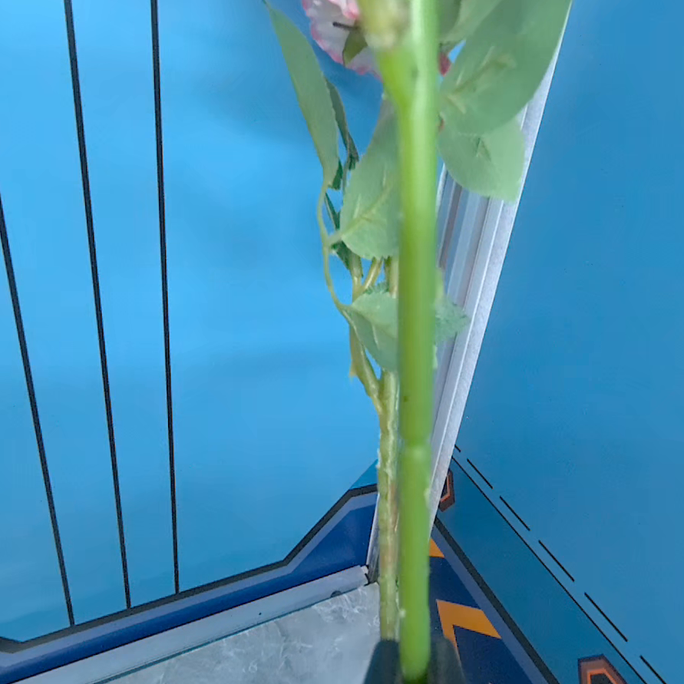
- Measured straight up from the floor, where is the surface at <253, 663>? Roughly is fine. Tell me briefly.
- Its height is 0 mm.
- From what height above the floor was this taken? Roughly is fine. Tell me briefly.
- The camera is at 395 mm.
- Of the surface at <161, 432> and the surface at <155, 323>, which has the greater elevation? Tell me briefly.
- It's the surface at <155, 323>.
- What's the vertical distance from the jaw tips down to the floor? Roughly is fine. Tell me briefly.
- The tips are 308 mm up.
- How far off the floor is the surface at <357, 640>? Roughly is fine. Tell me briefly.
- Its height is 0 mm.
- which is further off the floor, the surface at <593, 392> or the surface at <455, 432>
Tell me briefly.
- The surface at <593, 392> is higher.
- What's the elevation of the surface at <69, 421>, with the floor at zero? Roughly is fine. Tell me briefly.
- Its height is 191 mm.
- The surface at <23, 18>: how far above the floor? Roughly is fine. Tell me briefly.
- It's 391 mm up.
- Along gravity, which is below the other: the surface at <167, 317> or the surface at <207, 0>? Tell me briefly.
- It's the surface at <167, 317>.
